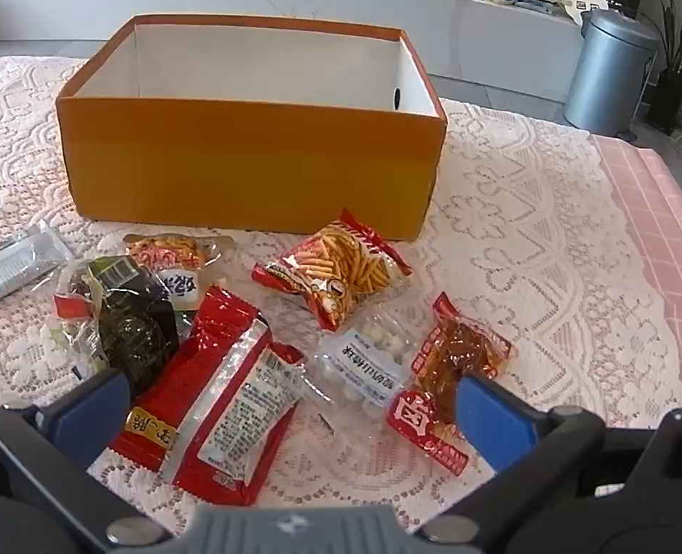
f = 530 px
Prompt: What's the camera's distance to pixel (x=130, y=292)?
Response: 29.3 cm

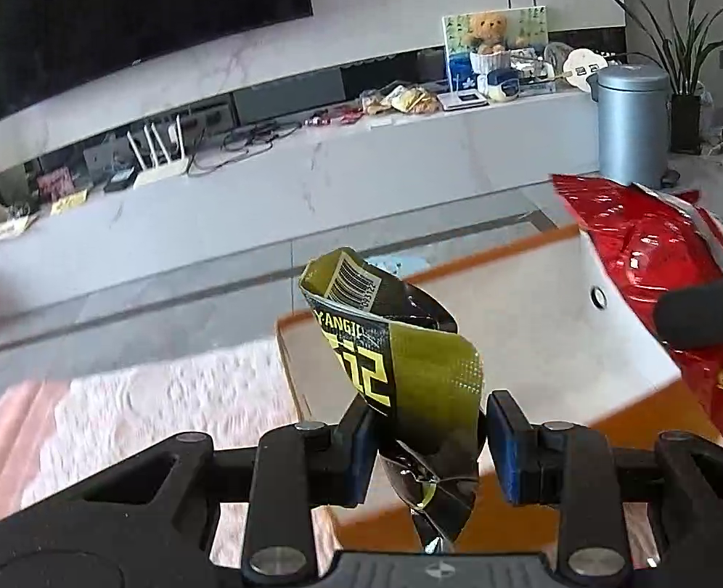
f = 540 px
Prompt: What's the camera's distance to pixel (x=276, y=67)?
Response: 169.5 cm

